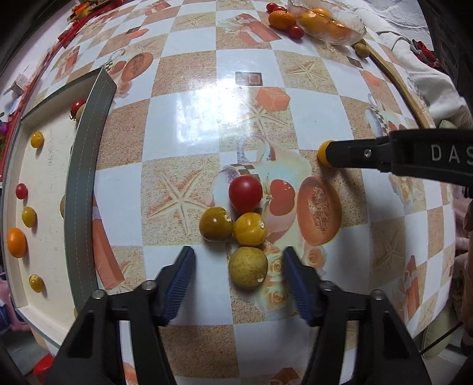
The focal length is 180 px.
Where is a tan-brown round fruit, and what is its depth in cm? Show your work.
Position in the image: (248, 262)
Opposite edges: (228, 265), (267, 270)
Apparent span = √((267 − 228)² + (270 − 265)²) = 39 px
Actual span ≈ 2.4 cm
Depth = focal length × actual span ÷ apparent span = 180 × 2.4 ÷ 39 = 11.1 cm
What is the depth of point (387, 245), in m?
0.131
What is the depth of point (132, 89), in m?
0.139
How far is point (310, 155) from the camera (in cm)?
13.7
